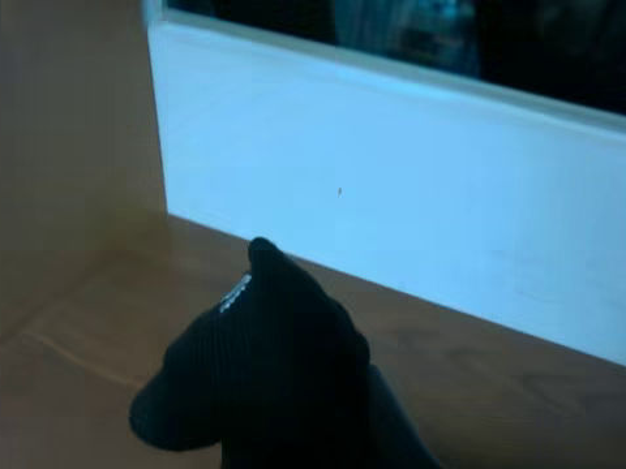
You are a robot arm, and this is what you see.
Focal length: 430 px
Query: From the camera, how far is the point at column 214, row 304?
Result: Approximately 705 mm
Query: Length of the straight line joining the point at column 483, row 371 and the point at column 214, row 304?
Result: Approximately 443 mm
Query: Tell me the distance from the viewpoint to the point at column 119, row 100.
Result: Approximately 683 mm
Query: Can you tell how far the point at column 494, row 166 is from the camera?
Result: Approximately 595 mm
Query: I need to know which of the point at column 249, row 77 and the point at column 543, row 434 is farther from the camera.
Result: The point at column 249, row 77
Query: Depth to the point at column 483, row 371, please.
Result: Approximately 646 mm
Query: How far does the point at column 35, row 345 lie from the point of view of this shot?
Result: Approximately 606 mm
